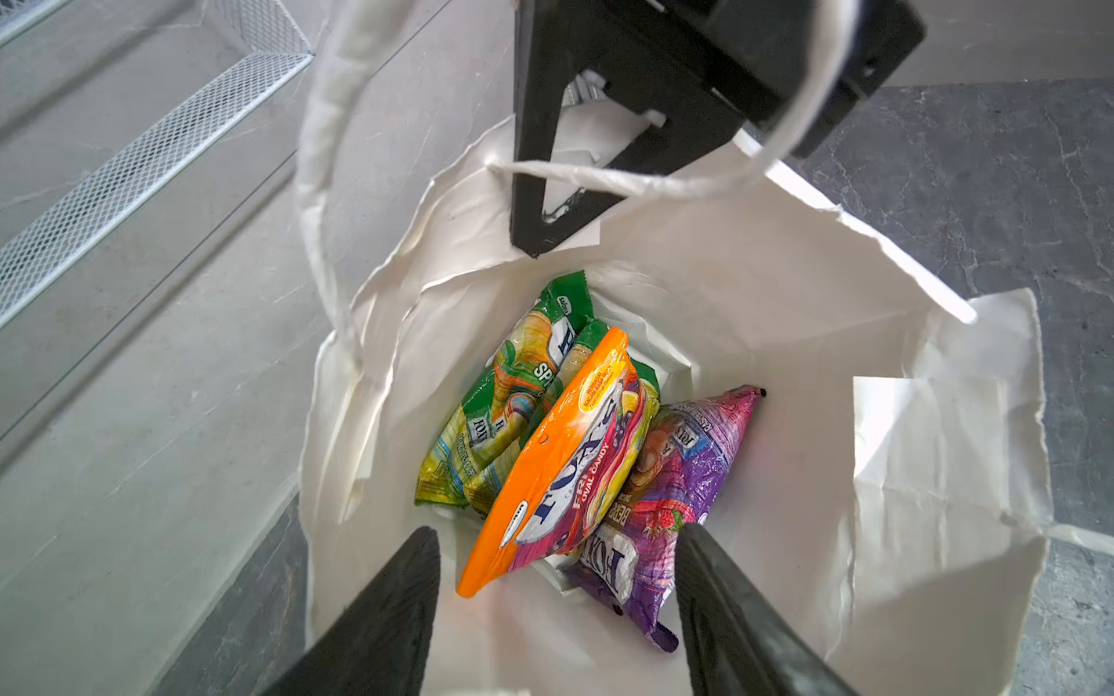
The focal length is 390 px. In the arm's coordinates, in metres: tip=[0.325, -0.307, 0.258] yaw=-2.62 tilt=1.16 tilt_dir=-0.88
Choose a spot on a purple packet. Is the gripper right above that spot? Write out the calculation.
Purple packet: pixel (682, 482)
Going straight down, the gripper lands at: (655, 601)
Gap right in the image ≈ 0.023 m
Gap up in the image ≈ 0.047 m
Image right, in the arm's axes = (cos(yaw), sin(yaw)) = (cos(-2.62), sin(-2.62)) = (-0.867, -0.498)
Image up, in the arm's axes = (-sin(yaw), cos(yaw)) = (0.498, -0.867)
Move = gap right * image right + gap up * image up = 0.023 * (-0.867, -0.498) + 0.047 * (0.498, -0.867) = (0.003, -0.052) m
Target = tip + move = (0.325, -0.307) + (0.003, -0.052) = (0.328, -0.359) m
Length of the move = sqrt(0.003^2 + (-0.052)^2) = 0.052 m
Lined up (within 0.02 m)? 0.052 >= 0.02, so no
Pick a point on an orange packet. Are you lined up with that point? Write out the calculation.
Orange packet: pixel (567, 459)
Going straight down, the gripper lands at: (655, 601)
Gap right in the image ≈ -0.023 m
Gap up in the image ≈ 0.049 m
Image right, in the arm's axes = (cos(yaw), sin(yaw)) = (cos(-2.62), sin(-2.62)) = (-0.867, -0.498)
Image up, in the arm's axes = (-sin(yaw), cos(yaw)) = (0.498, -0.867)
Move = gap right * image right + gap up * image up = -0.023 * (-0.867, -0.498) + 0.049 * (0.498, -0.867) = (0.044, -0.031) m
Target = tip + move = (0.325, -0.307) + (0.044, -0.031) = (0.369, -0.338) m
Length of the move = sqrt(0.044^2 + (-0.031)^2) = 0.054 m
Lined up (within 0.02 m)? 0.054 >= 0.02, so no
